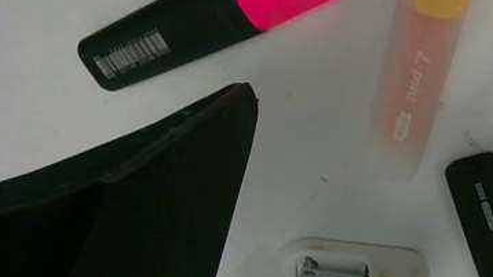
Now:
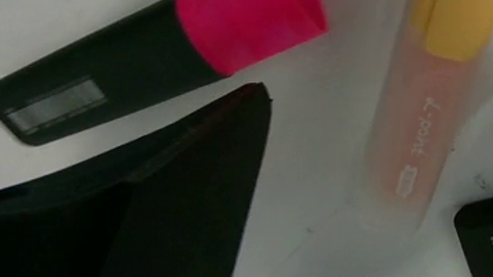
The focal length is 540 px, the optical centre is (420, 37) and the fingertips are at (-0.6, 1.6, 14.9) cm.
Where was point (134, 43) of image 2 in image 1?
[194, 3]
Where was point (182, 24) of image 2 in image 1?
out of view
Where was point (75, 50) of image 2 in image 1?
[148, 10]
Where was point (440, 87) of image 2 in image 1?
[428, 42]
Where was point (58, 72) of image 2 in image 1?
[134, 26]
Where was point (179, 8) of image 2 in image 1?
out of view
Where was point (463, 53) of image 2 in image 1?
[446, 12]
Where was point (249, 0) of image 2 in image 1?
out of view
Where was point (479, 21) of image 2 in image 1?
out of view
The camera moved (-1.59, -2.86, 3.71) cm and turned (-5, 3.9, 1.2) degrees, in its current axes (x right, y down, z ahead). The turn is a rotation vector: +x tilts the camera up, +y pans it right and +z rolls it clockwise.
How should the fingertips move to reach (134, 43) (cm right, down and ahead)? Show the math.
In image 1: (194, 3)
Lens distortion: small
Corrected for the turn = (194, 3) rotated by (5, -3.9, -1.2) degrees = (146, -41)
Disparity in y = -41 − 43 = -84 px
Pixels from centre = -41 − 37 = -78 px
Depth = (focal length × move down − pixels from centre × move ahead) / disparity = (540 × (-2.86) − (-78) × 3.71) / (-84) = (-1544.4 − (-289.38)) / (-84) = -1255.02 / (-84) = 14.9 cm
Right of the camera = (x − centre x) × depth / focal length = (134 − 420) × 14.9 / 540 = -7.9 cm
Down from the camera = (y − centre y) × depth / focal length = (43 − 37) × 14.9 / 540 = 0.2 cm
Offset = (right, down, depth) − fingertips = (-7.9, 0.2, 14.9) − (-0.6, 1.6, 14.9) = (-7.3, -1.4, 0.0) cm
Is that point where the fingertips would close? no
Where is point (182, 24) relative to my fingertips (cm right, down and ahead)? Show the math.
In image 1: out of view, so can't triangulate
Depth by eye ≈ 14.1 cm
Right of the camera = (x − centre x) × depth / focal length = (182 − 420) × 14.1 / 540 = -6.2 cm
Down from the camera = (y − centre y) × depth / focal length = (24 − 37) × 14.1 / 540 = -0.3 cm
Offset = (right, down, depth) − fingertips = (-6.2, -0.3, 14.1) − (-0.6, 1.6, 14.9) = (-5.6, -1.9, -0.8) cm
Is that point where the fingertips would close? no
